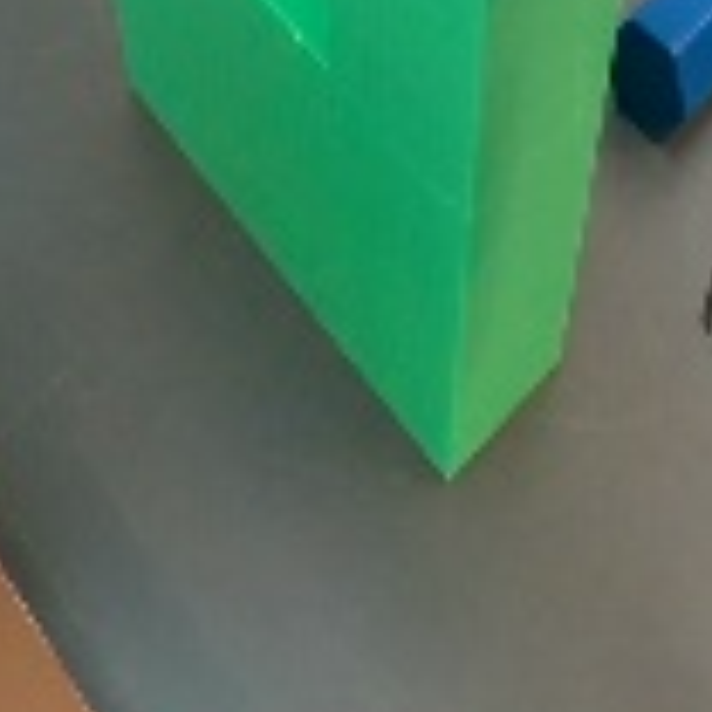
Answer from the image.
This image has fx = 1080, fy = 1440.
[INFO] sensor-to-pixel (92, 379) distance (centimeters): 20
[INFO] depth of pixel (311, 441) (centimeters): 20
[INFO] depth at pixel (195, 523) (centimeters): 19
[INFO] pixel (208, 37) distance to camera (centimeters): 19
